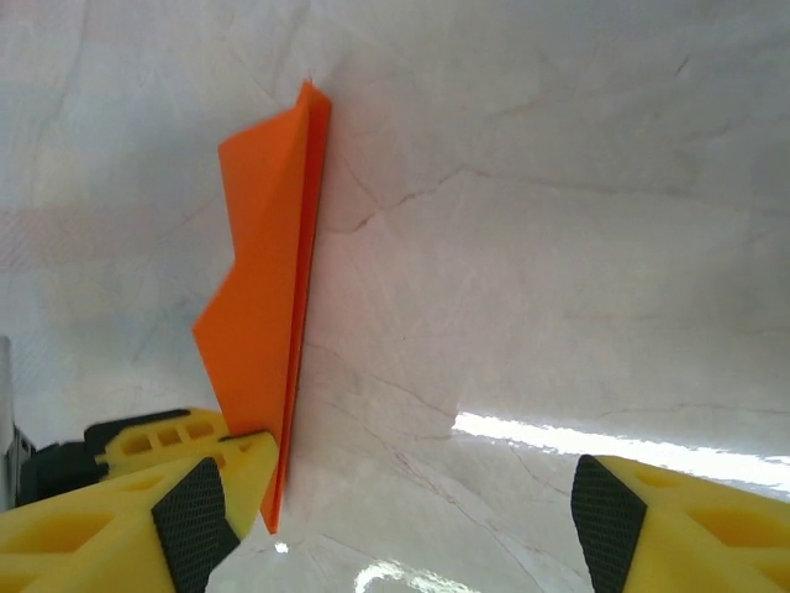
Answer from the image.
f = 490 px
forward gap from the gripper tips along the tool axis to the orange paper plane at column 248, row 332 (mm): 96
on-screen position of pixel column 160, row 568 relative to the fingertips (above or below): below
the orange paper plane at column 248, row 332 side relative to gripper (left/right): left
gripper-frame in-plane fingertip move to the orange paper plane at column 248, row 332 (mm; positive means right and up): (-57, -24)
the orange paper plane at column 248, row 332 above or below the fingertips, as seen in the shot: above
